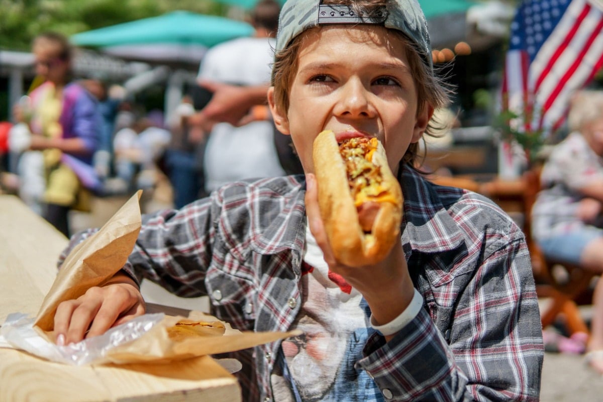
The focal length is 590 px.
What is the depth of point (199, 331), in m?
1.299
